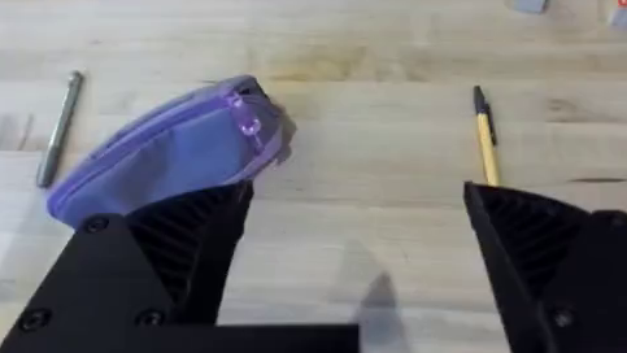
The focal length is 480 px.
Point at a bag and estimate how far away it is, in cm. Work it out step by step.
Location: (201, 143)
Opposite edges: (63, 179), (283, 116)
Size in the image = √((283 - 63)² + (179 - 116)²) = 229 px
Real size ≈ 19.7 cm
Distance from the camera = focal length × real size / size in the image = 480 × 19.7 / 229 = 41.3 cm
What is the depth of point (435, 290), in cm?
41.3
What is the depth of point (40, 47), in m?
0.593
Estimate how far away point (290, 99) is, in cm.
51.2
